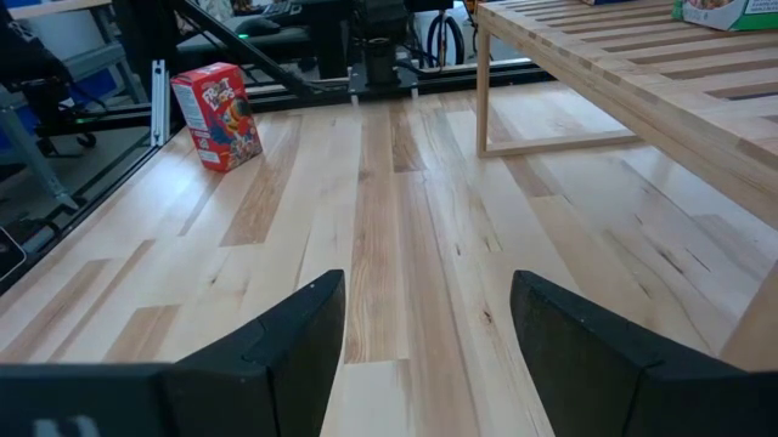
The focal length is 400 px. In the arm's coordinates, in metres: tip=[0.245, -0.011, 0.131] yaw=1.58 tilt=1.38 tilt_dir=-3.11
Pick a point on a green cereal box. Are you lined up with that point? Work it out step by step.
Green cereal box: at (736, 18)
Going straight down, the gripper lands: below the picture
Offset right in the picture ≈ 0.177 m
Offset up in the picture ≈ 0.154 m
Picture right, in the arm's axes = (cos(yaw), sin(yaw)) = (cos(1.58), sin(1.58)) = (-0.009, 1.000)
Picture up, in the arm's axes = (-sin(yaw), cos(yaw)) = (-1.000, -0.009)
Move = offset right · picture right + offset up · picture up = 0.177 · (-0.009, 1.000) + 0.154 · (-1.000, -0.009) = (-0.156, 0.176) m
Goal = tip + move = (0.245, -0.011) + (-0.156, 0.176) = (0.089, 0.165) m
Distance to move = √((-0.156)² + 0.176²) = 0.235 m
Lined up (within 0.02 m)? 0.235 ≥ 0.02, so no
